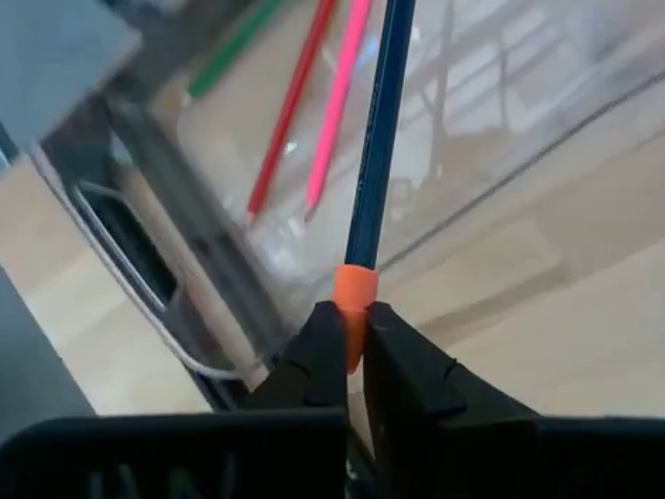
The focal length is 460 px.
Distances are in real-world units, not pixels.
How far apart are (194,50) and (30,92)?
1226 millimetres

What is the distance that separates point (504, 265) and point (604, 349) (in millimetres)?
73

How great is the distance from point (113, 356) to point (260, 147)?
0.194 meters

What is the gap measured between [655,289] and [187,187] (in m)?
0.282

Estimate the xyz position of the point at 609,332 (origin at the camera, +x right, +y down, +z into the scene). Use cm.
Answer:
(15.5, 4.7, 26.0)

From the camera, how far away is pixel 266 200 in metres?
0.295

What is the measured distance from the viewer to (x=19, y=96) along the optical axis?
1.225 meters

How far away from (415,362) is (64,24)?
4.643 feet

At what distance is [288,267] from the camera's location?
0.986ft

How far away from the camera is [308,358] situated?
0.251 feet

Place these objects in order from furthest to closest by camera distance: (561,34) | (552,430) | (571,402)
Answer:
(571,402), (561,34), (552,430)

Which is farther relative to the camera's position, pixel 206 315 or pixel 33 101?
pixel 33 101

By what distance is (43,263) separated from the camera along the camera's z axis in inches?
13.46

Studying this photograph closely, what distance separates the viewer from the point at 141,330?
0.323m

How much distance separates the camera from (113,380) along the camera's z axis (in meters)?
0.344

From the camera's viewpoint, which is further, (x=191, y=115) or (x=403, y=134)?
(x=191, y=115)

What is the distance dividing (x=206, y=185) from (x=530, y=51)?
0.678ft

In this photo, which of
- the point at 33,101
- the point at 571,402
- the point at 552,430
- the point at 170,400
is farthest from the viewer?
the point at 33,101

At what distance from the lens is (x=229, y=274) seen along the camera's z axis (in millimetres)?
304

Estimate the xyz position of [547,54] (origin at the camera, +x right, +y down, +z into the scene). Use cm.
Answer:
(11.3, -10.3, 24.5)

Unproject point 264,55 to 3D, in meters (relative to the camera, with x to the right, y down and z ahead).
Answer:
(-0.042, -0.118, 0.279)

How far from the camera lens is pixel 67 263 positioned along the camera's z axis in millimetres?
331

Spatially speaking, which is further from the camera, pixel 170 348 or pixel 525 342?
pixel 170 348
